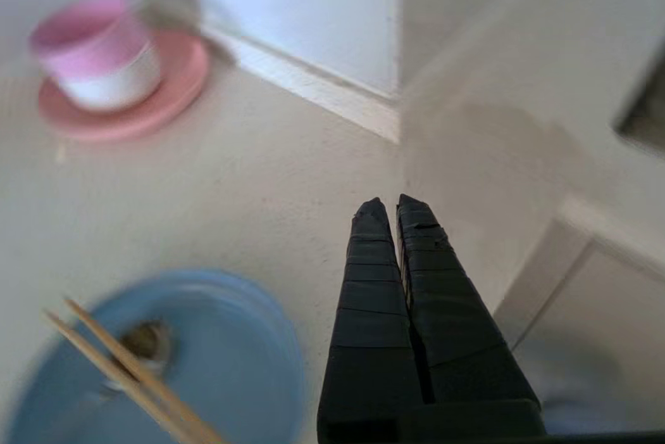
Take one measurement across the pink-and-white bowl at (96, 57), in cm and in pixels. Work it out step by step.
True span ≈ 11.6 cm
Edges: (58, 86), (142, 24)
Span in the image = √((142 − 58)² + (86 − 24)²) = 104 px
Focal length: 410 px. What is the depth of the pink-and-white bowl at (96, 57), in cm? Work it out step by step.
Depth = focal length × true span ÷ span in the image = 410 × 11.6 ÷ 104 = 45.7 cm
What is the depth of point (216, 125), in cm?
47.3
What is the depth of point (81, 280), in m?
0.363
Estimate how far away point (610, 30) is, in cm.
60.2
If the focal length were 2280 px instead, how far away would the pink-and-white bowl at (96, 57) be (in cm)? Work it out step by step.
Depth = focal length × true span ÷ span in the image = 2280 × 11.6 ÷ 104 = 254.3 cm
